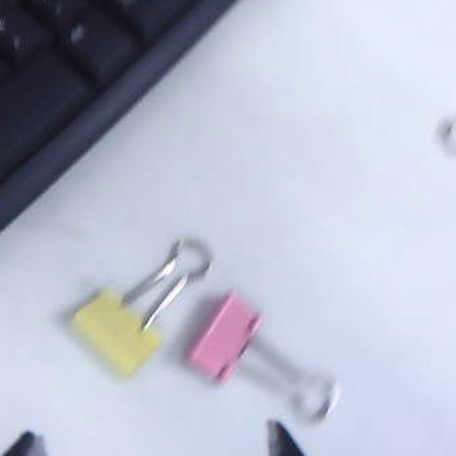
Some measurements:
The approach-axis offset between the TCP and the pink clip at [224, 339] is 0.085 meters.
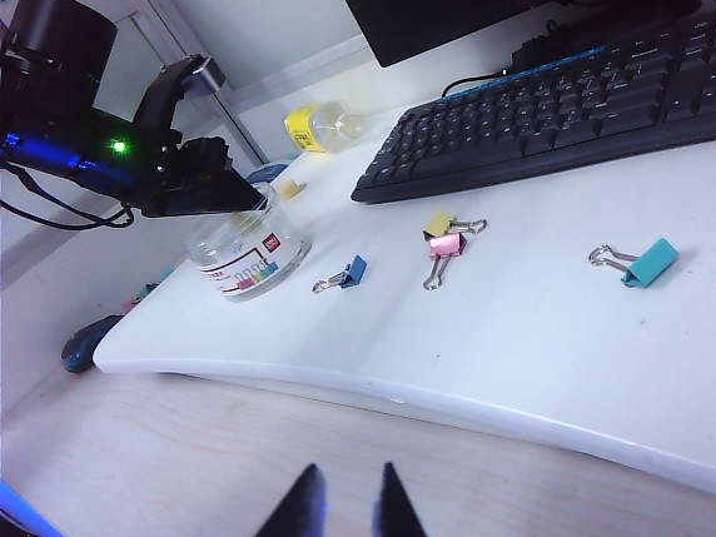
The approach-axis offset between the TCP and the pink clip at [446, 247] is 0.281 meters.
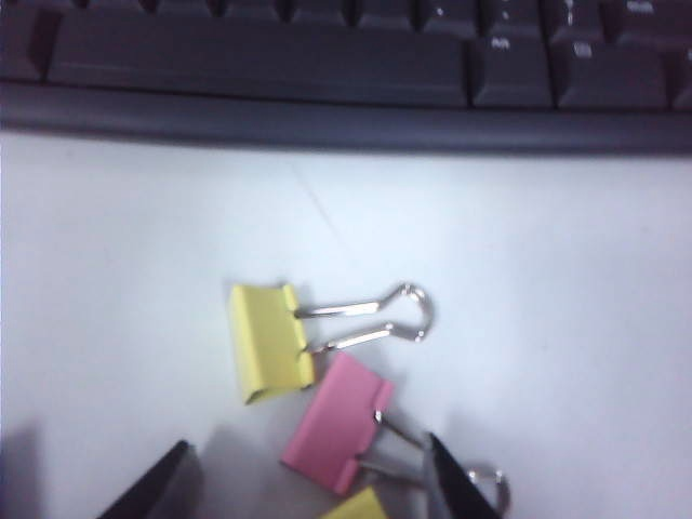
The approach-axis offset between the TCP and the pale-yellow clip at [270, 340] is 0.011 meters.
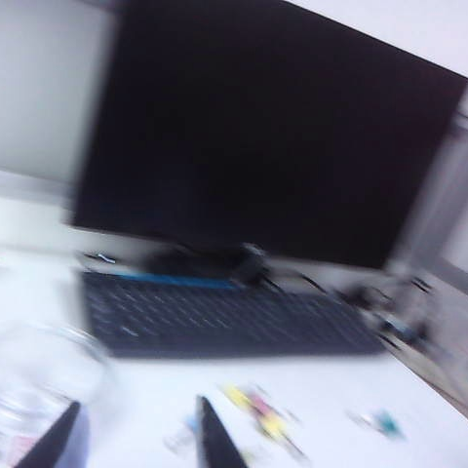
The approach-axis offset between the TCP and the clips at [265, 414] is 0.237 meters.
